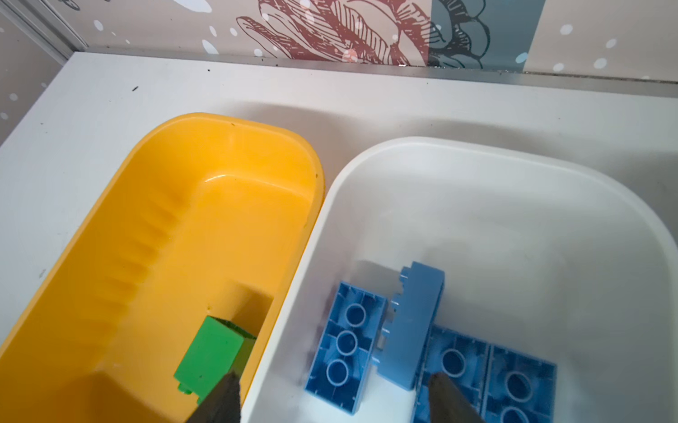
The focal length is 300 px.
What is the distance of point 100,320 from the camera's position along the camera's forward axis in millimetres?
229

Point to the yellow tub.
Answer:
(165, 144)

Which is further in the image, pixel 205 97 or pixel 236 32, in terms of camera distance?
pixel 236 32

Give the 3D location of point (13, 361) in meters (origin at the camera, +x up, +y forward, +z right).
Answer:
(-0.089, 0.187, -0.204)

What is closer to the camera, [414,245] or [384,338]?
[384,338]

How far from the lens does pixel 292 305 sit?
6.18 inches

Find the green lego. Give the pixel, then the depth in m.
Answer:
[212, 359], 0.185 m

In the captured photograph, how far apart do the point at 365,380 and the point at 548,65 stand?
295mm

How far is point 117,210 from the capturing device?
22.5cm

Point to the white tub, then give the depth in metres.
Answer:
(512, 167), 0.169 metres

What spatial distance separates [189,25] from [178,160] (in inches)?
8.80

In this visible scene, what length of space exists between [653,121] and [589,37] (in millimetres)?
81

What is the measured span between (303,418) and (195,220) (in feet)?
0.573

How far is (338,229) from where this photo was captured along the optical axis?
0.613ft

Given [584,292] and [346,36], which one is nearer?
[584,292]

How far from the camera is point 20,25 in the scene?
1.404ft

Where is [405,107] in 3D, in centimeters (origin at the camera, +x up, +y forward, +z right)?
(8.8, 27.5, 6.0)

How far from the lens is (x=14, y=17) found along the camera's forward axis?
41.9 cm

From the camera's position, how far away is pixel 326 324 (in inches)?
7.42

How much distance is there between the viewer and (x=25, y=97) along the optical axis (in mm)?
451
